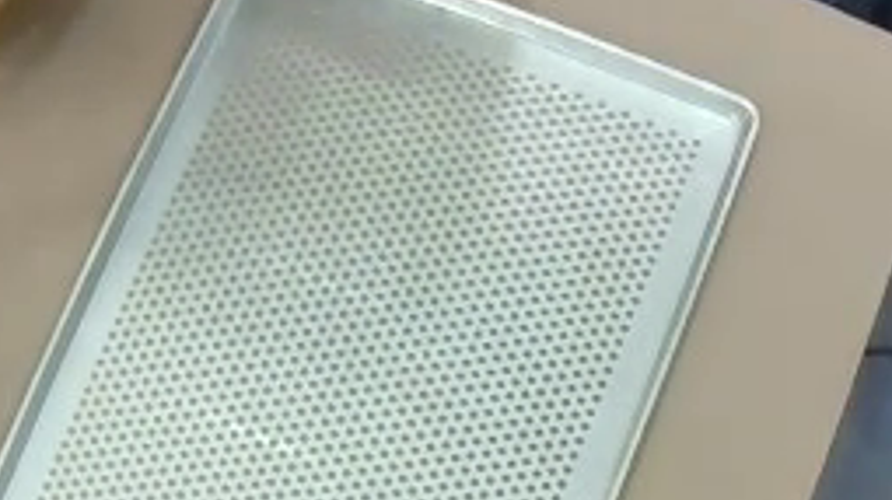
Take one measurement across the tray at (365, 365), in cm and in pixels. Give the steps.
Real size: about 31.0 cm
Edges: (96, 242), (628, 466)
Size in the image = sqrt((628 - 96)^2 + (466 - 242)^2) = 577 px
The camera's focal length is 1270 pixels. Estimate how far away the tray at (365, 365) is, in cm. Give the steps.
Distance = focal length * real size / size in the image = 1270 * 31.0 / 577 = 68.2 cm
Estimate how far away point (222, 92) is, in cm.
68.5
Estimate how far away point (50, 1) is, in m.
0.70
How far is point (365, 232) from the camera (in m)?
0.67
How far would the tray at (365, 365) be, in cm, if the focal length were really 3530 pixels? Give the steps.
Distance = focal length * real size / size in the image = 3530 * 31.0 / 577 = 189.7 cm
